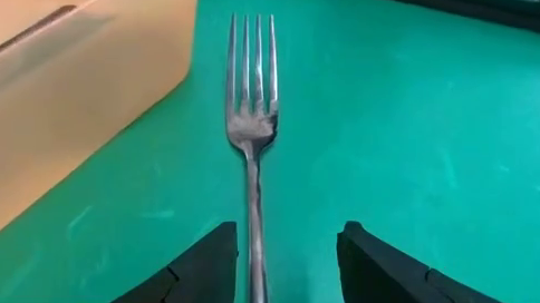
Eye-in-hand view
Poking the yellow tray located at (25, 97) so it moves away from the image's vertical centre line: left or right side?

right

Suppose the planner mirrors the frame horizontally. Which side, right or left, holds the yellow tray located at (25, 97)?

right

